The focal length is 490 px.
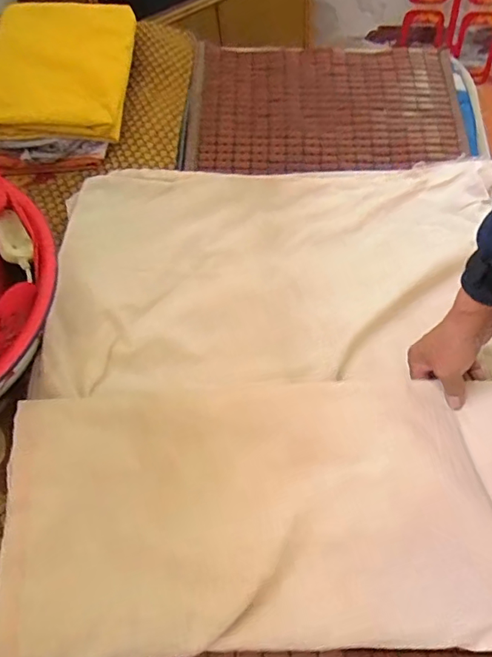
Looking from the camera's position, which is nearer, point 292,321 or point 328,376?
point 328,376

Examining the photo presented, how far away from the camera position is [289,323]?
2.154 feet

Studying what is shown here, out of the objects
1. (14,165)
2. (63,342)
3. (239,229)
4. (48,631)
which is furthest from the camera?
(14,165)

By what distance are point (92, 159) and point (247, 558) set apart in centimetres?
63.4

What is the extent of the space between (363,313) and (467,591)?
34.0 cm

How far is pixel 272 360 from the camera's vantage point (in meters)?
0.628

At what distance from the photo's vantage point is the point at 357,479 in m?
0.525

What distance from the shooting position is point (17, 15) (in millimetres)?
841

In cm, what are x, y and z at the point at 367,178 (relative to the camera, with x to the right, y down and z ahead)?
(19.8, -23.7, 75.8)

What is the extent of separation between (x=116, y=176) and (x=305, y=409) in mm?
470

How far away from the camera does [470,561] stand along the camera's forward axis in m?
0.461

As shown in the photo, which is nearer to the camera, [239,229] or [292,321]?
[292,321]

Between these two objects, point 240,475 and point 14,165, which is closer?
point 240,475

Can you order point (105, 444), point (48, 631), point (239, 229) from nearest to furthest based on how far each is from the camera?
point (48, 631) < point (105, 444) < point (239, 229)

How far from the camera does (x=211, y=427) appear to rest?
57.4 centimetres

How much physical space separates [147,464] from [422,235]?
489 millimetres

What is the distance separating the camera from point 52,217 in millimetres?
789

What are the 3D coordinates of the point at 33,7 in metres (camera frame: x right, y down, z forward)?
(-0.333, -0.515, 0.841)

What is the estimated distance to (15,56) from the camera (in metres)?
0.794

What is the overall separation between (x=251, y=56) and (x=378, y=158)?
327mm

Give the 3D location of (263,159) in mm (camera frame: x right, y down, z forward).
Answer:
(36, -279, 814)

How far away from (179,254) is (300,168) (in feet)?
0.844

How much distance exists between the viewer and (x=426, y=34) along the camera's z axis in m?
1.730
